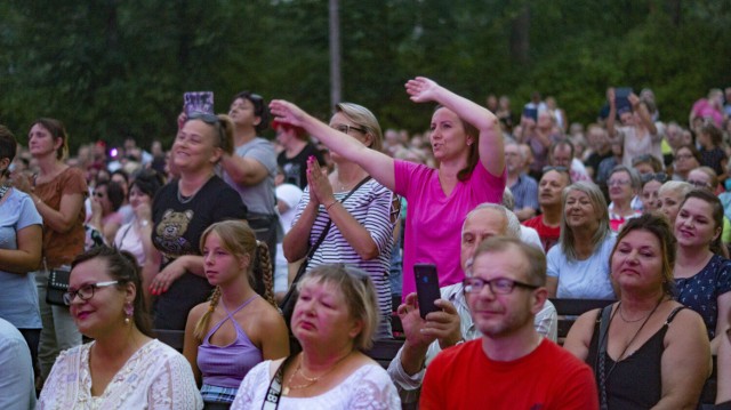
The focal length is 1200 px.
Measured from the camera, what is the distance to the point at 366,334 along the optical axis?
14.1ft

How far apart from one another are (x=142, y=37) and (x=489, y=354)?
67.4 feet

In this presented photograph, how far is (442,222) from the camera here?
5430 millimetres

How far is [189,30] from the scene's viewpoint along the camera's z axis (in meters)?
24.0

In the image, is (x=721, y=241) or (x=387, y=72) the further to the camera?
(x=387, y=72)

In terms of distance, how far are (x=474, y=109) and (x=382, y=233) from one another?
3.26 ft

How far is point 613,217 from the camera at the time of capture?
29.5 feet

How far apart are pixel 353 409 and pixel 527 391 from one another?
611mm

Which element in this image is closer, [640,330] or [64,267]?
[640,330]

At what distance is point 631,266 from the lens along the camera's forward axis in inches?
196

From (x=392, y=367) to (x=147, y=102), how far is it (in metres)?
20.2

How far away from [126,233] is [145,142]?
1607cm

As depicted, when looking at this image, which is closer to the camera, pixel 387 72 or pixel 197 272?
pixel 197 272

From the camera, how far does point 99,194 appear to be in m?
11.3

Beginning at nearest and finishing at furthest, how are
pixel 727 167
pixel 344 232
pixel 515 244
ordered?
1. pixel 515 244
2. pixel 344 232
3. pixel 727 167

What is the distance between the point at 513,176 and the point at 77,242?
475 centimetres

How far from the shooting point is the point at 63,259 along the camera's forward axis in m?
7.78

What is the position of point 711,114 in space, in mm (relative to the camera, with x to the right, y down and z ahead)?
(5625, -1469, 19578)

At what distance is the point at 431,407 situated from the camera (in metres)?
4.06

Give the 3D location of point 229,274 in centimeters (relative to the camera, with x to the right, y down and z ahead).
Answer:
(-65, 33, 575)

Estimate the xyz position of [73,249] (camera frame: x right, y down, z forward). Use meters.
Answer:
(-1.90, 0.29, 7.81)

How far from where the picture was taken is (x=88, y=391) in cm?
476

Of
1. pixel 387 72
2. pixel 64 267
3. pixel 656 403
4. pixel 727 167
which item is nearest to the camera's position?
pixel 656 403
